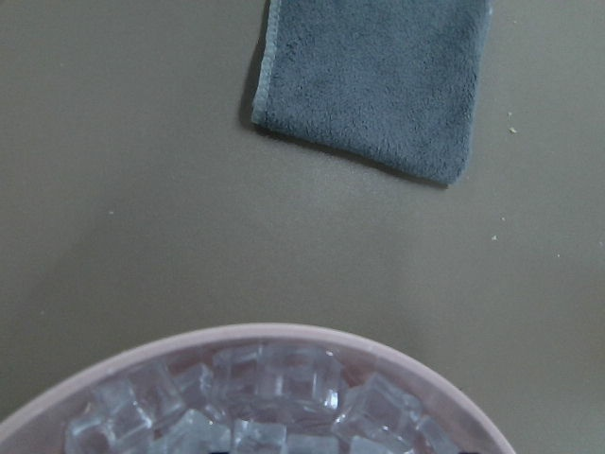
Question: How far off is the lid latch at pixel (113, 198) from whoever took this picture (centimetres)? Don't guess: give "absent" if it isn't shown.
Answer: absent

Question: Find any ice. Give the pixel, then the depth in centimetres. Don't guess: give "absent" if it isn't shown.
Answer: (273, 388), 15.9 cm

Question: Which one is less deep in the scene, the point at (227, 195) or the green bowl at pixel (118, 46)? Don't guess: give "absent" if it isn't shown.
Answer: absent

Question: distance from camera to the point at (309, 272) (centimetres)?
Answer: 23.0

